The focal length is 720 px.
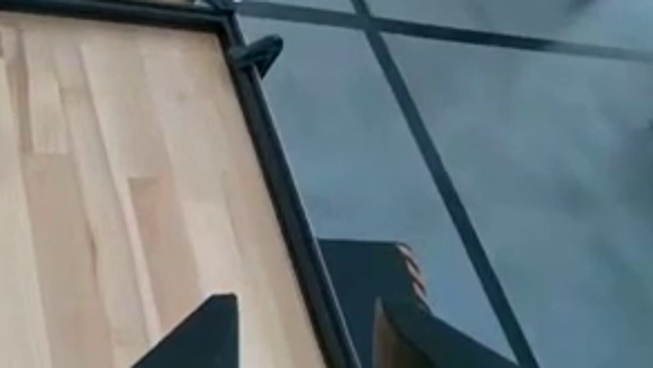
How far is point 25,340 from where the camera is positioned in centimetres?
51.5

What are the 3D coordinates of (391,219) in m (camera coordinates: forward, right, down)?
(2.093, 0.175, 0.102)

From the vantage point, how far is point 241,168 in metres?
0.721

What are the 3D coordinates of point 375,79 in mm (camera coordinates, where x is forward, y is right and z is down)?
(2405, 149, -339)

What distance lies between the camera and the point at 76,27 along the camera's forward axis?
70.6 centimetres

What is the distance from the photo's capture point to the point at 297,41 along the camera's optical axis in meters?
2.298

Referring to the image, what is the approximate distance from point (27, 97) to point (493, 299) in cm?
172.7

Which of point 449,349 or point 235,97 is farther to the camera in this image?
point 235,97

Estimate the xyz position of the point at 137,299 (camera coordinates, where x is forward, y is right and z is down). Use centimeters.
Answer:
(58.2, -15.8, 9.6)

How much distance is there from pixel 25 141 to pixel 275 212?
9.70 inches

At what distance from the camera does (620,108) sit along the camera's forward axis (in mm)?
3152

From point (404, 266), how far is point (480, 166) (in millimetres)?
604

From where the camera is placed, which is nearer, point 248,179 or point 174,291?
point 174,291

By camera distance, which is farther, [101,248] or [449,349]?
[101,248]

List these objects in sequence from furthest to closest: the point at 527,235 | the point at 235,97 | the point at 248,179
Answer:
the point at 527,235 → the point at 235,97 → the point at 248,179

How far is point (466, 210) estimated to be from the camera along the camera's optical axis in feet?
7.500

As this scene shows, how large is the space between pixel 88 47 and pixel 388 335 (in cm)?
67.1

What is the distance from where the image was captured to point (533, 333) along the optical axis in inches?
84.69

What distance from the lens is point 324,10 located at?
2.465m

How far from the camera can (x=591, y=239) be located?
8.380ft

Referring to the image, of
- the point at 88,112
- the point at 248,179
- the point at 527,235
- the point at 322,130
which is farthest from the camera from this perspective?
the point at 527,235

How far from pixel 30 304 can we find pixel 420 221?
1.692m

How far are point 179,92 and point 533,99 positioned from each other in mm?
2320
